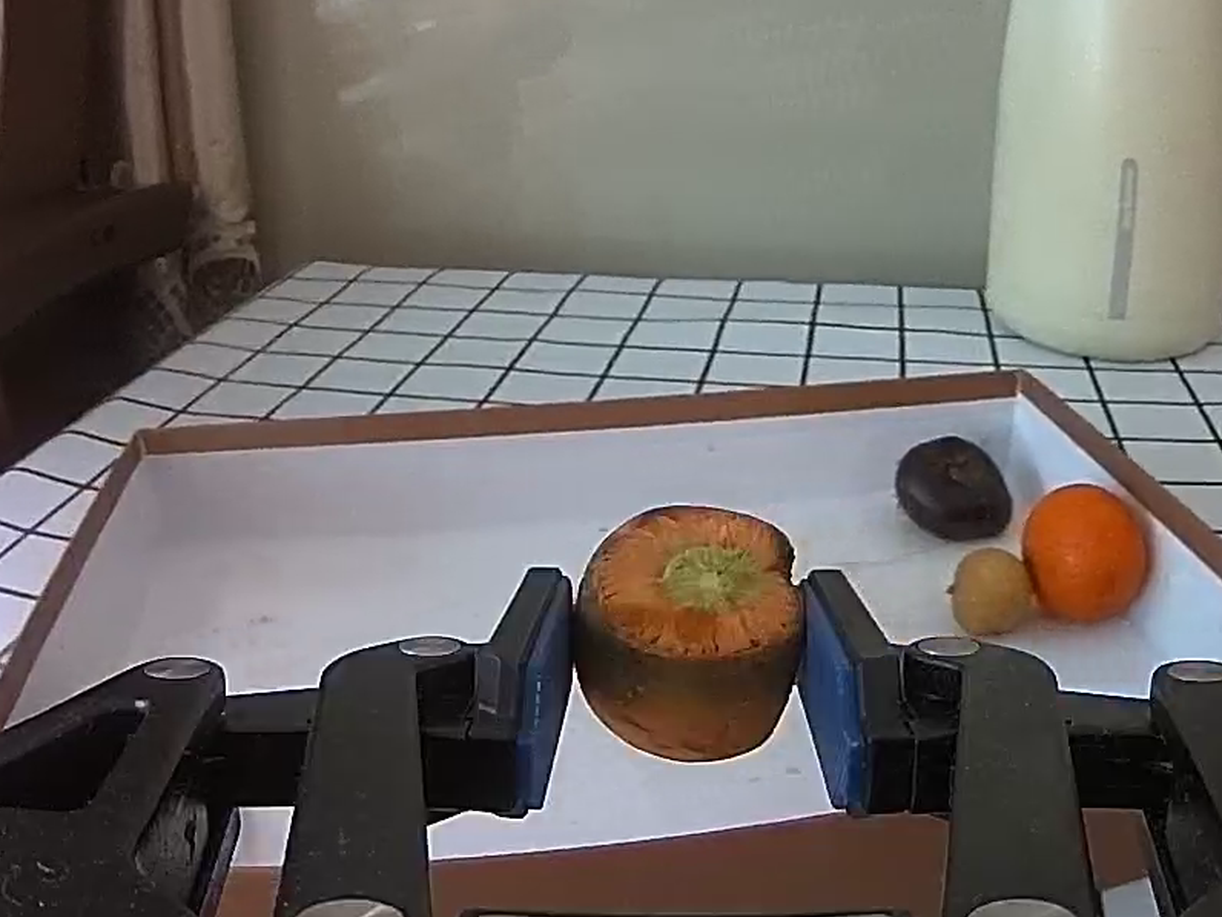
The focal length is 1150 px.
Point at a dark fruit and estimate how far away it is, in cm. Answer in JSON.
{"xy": [954, 486], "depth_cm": 39.0}
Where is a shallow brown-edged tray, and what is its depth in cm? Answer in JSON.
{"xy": [383, 506], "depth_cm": 39.7}
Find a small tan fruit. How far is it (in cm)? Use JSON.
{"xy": [992, 590], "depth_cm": 33.3}
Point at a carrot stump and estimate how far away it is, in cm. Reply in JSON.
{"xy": [685, 652], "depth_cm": 13.6}
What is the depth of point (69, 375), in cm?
61.1
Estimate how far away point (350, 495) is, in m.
0.393
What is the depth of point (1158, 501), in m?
0.336
